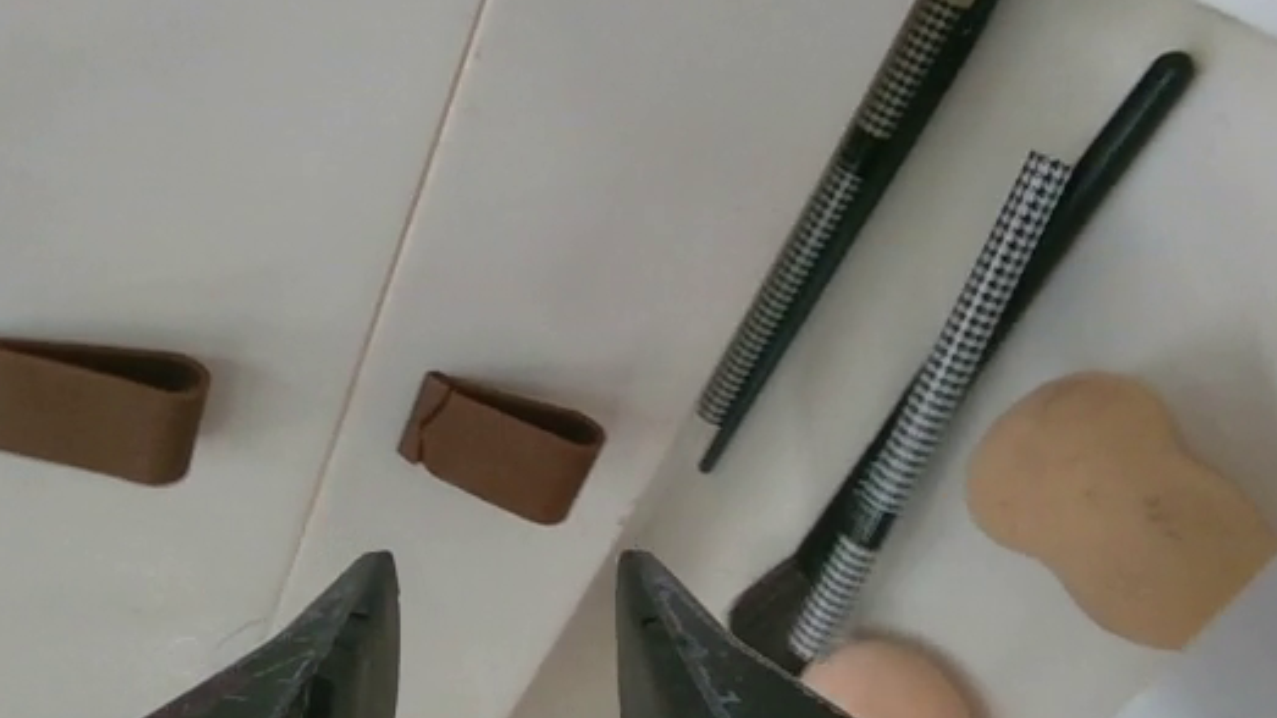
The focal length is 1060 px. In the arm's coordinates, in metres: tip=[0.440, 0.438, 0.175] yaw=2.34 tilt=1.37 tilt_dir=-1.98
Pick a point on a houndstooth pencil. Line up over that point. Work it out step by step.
Houndstooth pencil: pixel (951, 369)
Where the gripper would land: (1111, 612)
Gap right in the picture ~ -0.022 m
Gap up in the picture ~ 0.055 m
Picture right, in the arm's axes = (cos(yaw), sin(yaw)) = (cos(2.34), sin(2.34)) = (-0.696, 0.718)
Picture up, in the arm's axes = (-sin(yaw), cos(yaw)) = (-0.718, -0.696)
Move = gap right * picture right + gap up * picture up = -0.022 * (-0.696, 0.718) + 0.055 * (-0.718, -0.696) = (-0.024, -0.054) m
New position = tip + move = (0.440, 0.438) + (-0.024, -0.054) = (0.416, 0.384) m
Length of the move = sqrt((-0.024)**2 + (-0.054)**2) = 0.059 m
Lined up to begin with (within 0.02 m)? 0.059 >= 0.02, so no
